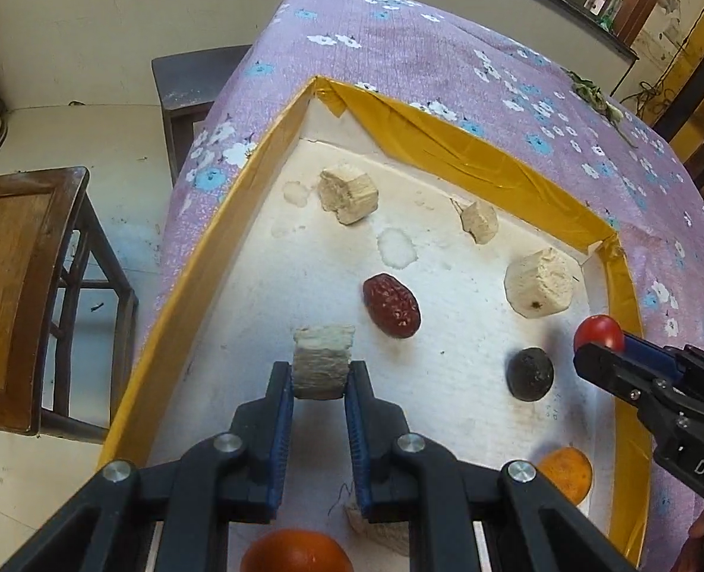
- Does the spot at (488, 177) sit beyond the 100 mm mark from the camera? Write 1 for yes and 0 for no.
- 1
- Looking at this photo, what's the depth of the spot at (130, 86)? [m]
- 1.096 m
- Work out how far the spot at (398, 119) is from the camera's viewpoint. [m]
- 0.182 m
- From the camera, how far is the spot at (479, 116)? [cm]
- 29.4 cm
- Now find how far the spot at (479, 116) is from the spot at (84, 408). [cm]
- 97.4 cm
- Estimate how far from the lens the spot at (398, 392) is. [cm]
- 14.6 cm
